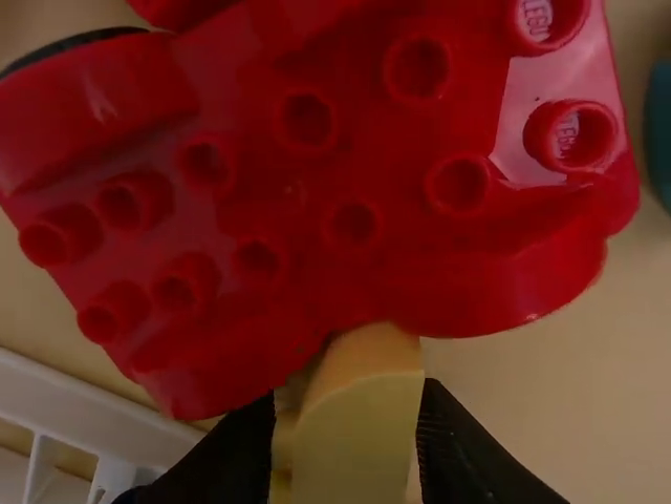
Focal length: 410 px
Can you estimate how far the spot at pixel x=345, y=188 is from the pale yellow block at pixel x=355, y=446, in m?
~0.043 m
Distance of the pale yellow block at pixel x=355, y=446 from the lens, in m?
~0.069 m
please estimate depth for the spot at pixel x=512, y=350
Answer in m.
~0.096 m
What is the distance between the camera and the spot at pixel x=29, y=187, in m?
~0.066 m
